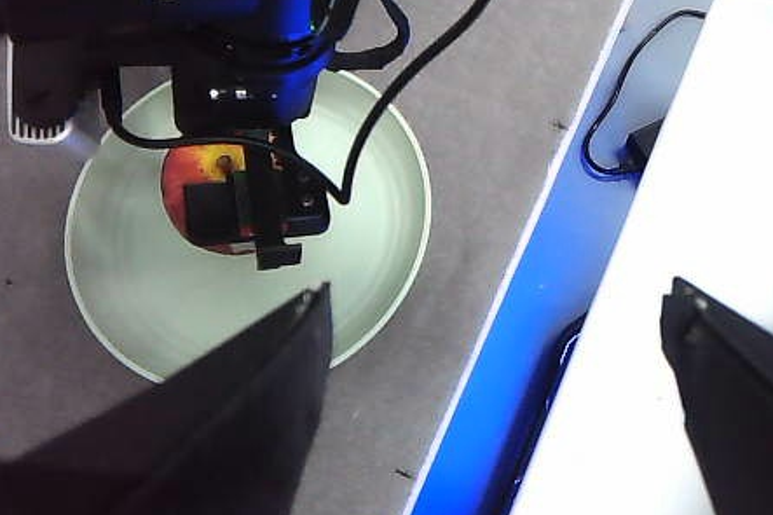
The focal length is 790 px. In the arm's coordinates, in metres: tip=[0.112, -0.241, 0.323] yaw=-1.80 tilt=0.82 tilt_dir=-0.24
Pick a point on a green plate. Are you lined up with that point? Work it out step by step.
Green plate: pixel (159, 297)
Spot straight below the gripper: (498, 466)
Gap right in the image ≈ -0.188 m
Gap up in the image ≈ 0.088 m
Image right, in the arm's axes = (cos(yaw), sin(yaw)) = (cos(-1.80), sin(-1.80)) = (-0.227, -0.974)
Image up, in the arm's axes = (-sin(yaw), cos(yaw)) = (0.974, -0.227)
Move = gap right × image right + gap up × image up = -0.188 × (-0.227, -0.974) + 0.088 × (0.974, -0.227) = (0.128, 0.163) m
Target = tip + move = (0.112, -0.241) + (0.128, 0.163) = (0.240, -0.078) m
Length of the move = √(0.128² + 0.163²) = 0.207 m
Lined up (within 0.02 m)? 0.207 ≥ 0.02, so no
